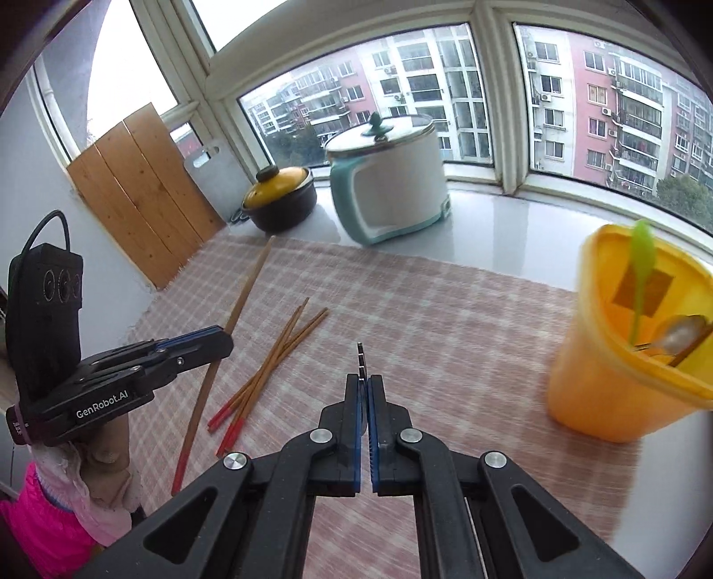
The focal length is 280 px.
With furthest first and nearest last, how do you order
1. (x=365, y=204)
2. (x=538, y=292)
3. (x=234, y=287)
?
(x=234, y=287) > (x=365, y=204) > (x=538, y=292)

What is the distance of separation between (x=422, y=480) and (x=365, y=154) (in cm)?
33.8

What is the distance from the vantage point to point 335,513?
0.197 metres

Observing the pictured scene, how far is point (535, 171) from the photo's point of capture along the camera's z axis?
1.235 ft

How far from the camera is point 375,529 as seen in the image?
178 mm

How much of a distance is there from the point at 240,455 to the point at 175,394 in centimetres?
38.7

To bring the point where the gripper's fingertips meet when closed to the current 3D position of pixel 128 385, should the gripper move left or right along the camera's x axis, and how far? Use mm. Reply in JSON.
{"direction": "left", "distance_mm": 115}

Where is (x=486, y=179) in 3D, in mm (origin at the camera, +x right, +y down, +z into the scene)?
(232, -237, 420)

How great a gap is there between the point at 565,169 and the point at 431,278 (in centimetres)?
34.9

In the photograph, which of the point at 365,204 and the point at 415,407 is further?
the point at 365,204

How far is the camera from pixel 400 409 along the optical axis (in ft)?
0.323

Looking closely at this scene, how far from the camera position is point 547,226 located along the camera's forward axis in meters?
0.327

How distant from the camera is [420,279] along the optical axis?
0.335 m

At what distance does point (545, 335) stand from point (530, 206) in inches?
9.88

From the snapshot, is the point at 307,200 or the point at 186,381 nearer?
the point at 186,381

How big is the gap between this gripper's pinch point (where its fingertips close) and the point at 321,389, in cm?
16.7

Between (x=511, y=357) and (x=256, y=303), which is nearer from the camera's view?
(x=511, y=357)

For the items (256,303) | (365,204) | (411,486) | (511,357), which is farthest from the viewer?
(256,303)

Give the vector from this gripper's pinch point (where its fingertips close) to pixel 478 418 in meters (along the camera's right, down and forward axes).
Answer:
(0.106, 0.060, 0.085)

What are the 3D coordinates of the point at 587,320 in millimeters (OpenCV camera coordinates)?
(116, 5, 104)

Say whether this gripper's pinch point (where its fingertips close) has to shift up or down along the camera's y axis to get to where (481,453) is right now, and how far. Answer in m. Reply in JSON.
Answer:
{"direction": "down", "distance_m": 0.085}

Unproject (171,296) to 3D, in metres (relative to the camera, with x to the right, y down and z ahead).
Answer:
(-0.443, -0.031, 0.543)

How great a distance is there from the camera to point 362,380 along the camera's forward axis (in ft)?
0.387

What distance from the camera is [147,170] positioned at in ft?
1.499

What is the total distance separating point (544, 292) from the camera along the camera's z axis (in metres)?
0.265

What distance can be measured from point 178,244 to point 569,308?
32.22 inches

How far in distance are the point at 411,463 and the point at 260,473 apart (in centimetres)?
4.5
